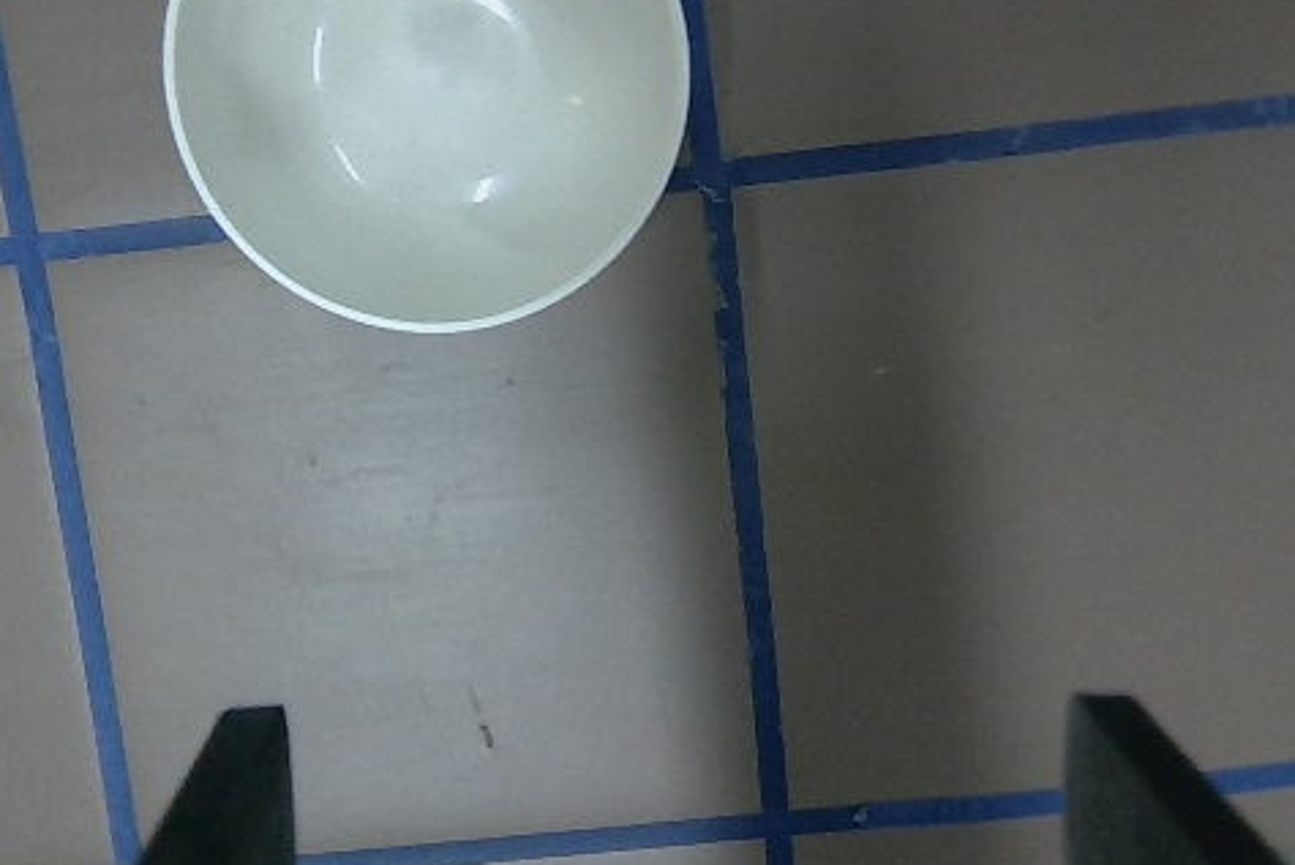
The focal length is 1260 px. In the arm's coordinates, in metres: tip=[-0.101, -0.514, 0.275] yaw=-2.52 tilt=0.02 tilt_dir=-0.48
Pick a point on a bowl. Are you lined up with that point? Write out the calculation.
Bowl: pixel (429, 75)
Spot straight below the gripper: (622, 360)
Offset right in the image ≈ -0.064 m
Offset up in the image ≈ 0.101 m
Image right, in the arm's axes = (cos(yaw), sin(yaw)) = (cos(-2.52), sin(-2.52)) = (-0.813, -0.582)
Image up, in the arm's axes = (-sin(yaw), cos(yaw)) = (0.582, -0.813)
Move = offset right × image right + offset up × image up = -0.064 × (-0.813, -0.582) + 0.101 × (0.582, -0.813) = (0.111, -0.045) m
New position = tip + move = (-0.101, -0.514) + (0.111, -0.045) = (0.010, -0.559) m
Length of the move = √(0.111² + (-0.045)²) = 0.120 m
Lined up (within 0.02 m)? 0.120 ≥ 0.02, so no
